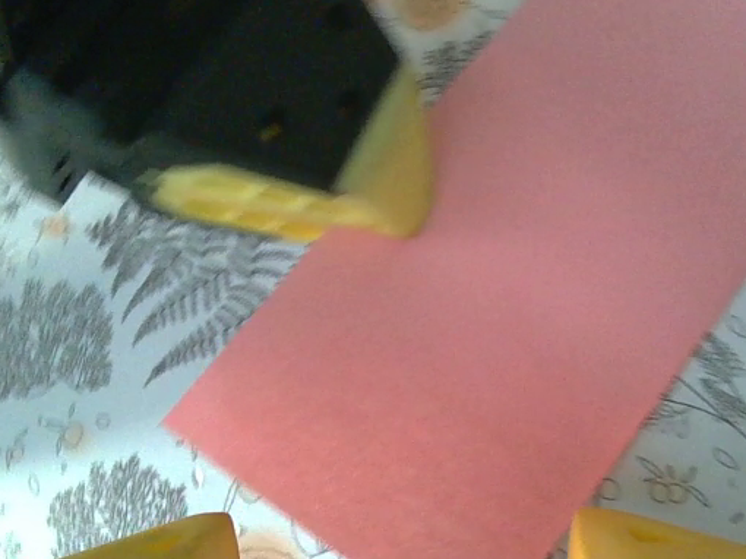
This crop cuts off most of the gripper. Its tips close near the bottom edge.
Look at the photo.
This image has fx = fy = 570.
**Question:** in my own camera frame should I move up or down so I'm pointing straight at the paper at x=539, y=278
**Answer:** Up

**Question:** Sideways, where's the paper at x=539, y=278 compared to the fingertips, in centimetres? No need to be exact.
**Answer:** 4 cm right

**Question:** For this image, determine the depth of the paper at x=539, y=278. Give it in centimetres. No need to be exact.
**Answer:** 16 cm

